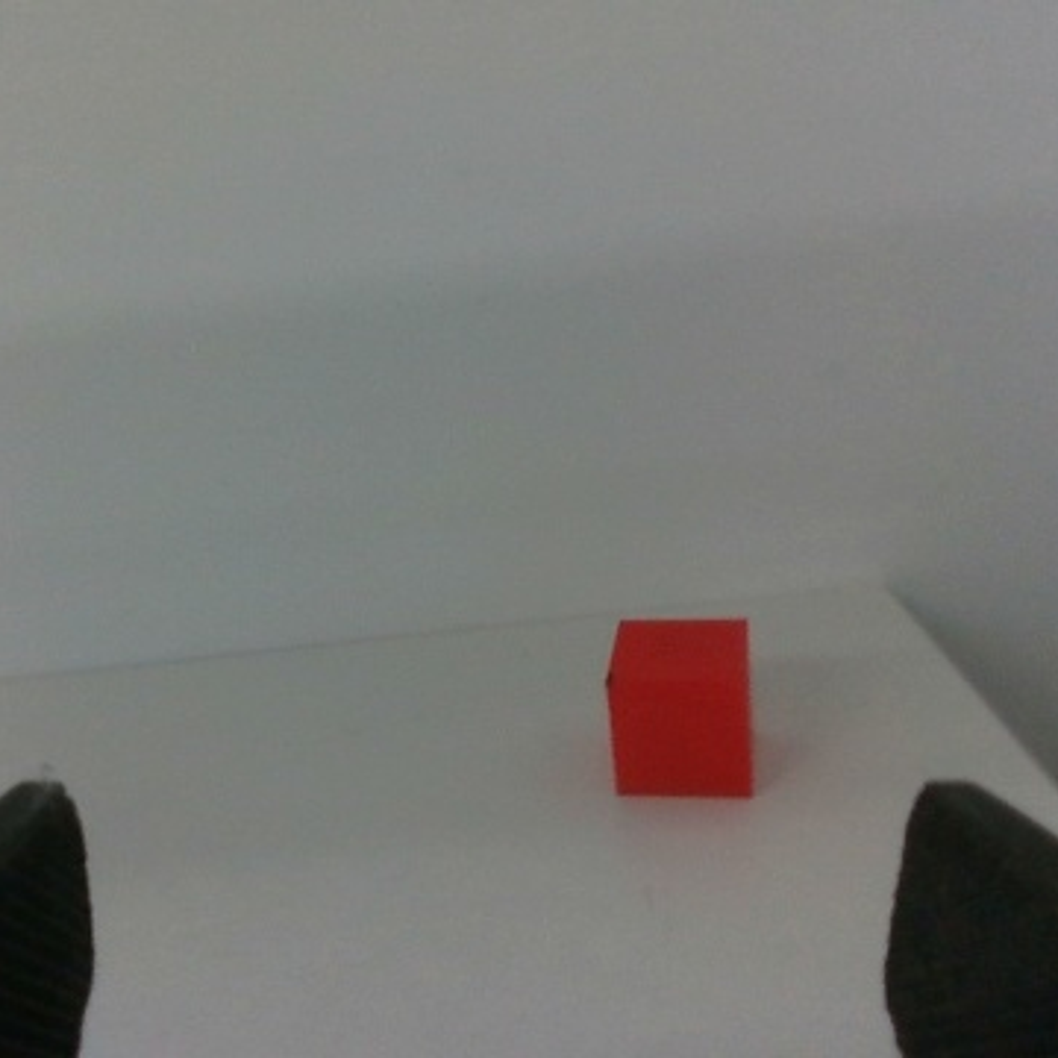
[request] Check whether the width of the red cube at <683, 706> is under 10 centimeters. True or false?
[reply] true
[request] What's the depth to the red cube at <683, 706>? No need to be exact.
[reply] Roughly 48 centimeters.
